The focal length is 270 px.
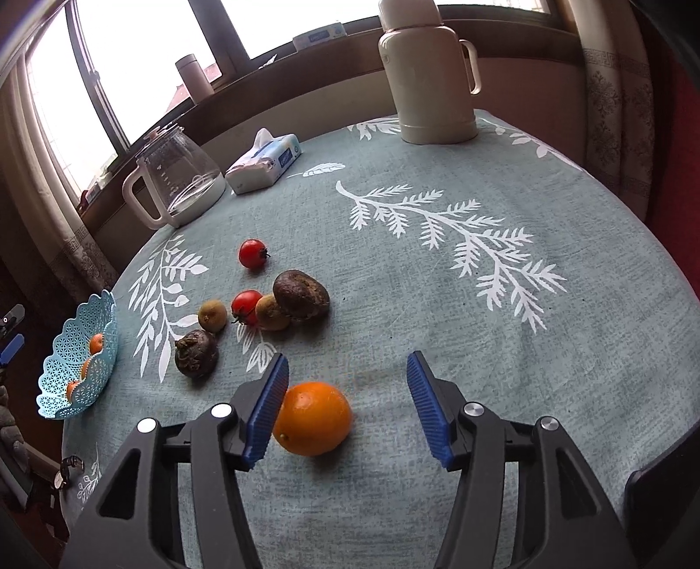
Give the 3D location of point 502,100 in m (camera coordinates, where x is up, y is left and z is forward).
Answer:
(0.493, -0.406, 0.488)

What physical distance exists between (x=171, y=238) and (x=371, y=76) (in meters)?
0.57

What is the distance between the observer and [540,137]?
1.768ft

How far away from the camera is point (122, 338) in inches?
10.66

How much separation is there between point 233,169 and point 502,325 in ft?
1.47

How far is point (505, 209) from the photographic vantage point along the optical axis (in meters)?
0.20

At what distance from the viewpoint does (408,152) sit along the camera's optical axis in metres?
0.32

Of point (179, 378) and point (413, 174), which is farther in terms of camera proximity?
point (413, 174)

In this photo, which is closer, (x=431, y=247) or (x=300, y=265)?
(x=431, y=247)

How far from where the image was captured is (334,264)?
0.726ft

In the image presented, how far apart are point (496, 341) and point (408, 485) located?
90 millimetres

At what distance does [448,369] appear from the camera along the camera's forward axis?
13.5 centimetres

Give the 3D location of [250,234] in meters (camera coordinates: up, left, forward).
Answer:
(0.066, 0.117, 0.306)

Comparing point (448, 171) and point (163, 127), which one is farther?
point (163, 127)

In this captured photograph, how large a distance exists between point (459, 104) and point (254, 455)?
41.9cm

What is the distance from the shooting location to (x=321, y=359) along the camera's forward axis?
0.17m

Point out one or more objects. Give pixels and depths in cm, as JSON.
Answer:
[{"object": "small tan fruit", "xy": [271, 312], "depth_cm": 18.3}, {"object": "large round orange", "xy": [314, 418], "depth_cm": 11.0}, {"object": "lone red cherry tomato", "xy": [252, 253], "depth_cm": 24.7}, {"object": "dark brown wrinkled fruit", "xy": [301, 294], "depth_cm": 16.8}, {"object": "white handle", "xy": [130, 195], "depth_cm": 35.7}, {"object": "round bench", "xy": [503, 350], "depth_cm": 12.9}]

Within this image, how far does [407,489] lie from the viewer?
0.10m
